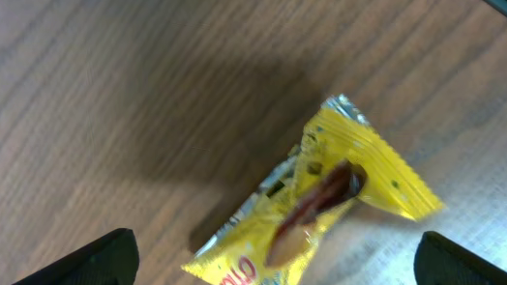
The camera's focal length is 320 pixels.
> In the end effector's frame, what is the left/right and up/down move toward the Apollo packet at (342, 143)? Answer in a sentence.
In the end effector's frame, pointing the fingers straight at the Apollo packet at (342, 143) calls for a shift of 2.5 centimeters right and 2.1 centimeters up.
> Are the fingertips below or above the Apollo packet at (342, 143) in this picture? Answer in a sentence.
In the picture, the fingertips are below the Apollo packet at (342, 143).
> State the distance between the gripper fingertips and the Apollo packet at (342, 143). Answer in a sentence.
Distance from the claw tips to the Apollo packet at (342, 143) is estimated at 4.2 centimeters.
